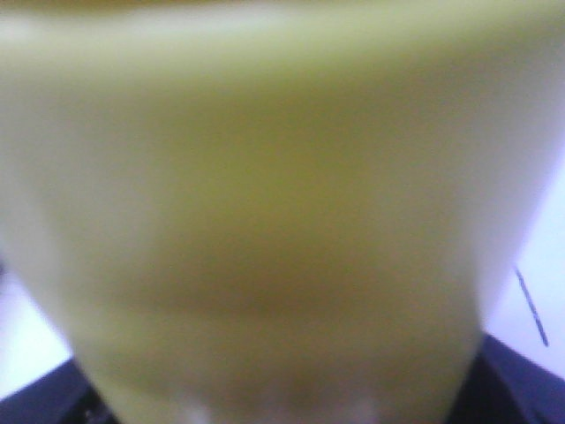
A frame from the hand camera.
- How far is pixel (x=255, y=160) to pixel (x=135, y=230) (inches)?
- around 1.7 inches
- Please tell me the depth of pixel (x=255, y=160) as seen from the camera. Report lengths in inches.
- around 5.2 inches
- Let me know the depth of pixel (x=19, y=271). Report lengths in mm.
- around 166 millimeters
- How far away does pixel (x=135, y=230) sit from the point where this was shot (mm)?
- around 133 millimeters
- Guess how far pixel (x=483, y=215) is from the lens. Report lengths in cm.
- around 18.5 centimeters
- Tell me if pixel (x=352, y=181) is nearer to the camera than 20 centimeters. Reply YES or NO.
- YES
